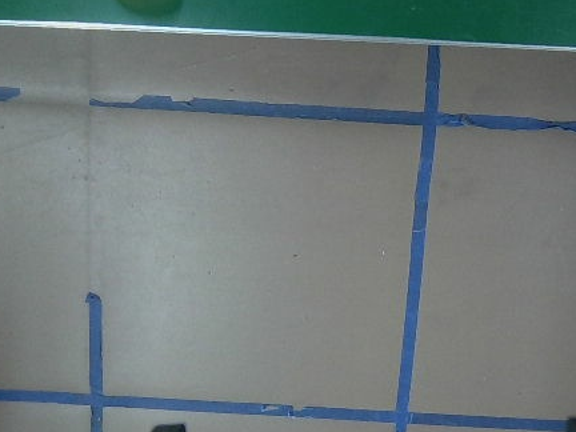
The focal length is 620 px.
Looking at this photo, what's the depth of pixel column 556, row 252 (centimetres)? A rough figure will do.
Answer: 46 cm
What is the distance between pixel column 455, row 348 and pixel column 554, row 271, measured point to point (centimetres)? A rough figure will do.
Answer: 10 cm
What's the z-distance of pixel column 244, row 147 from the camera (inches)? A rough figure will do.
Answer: 18 in
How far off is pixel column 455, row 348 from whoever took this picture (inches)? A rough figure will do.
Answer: 19 in
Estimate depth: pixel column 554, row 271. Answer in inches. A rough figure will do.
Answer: 18 in
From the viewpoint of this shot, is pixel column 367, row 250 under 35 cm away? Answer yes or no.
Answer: no
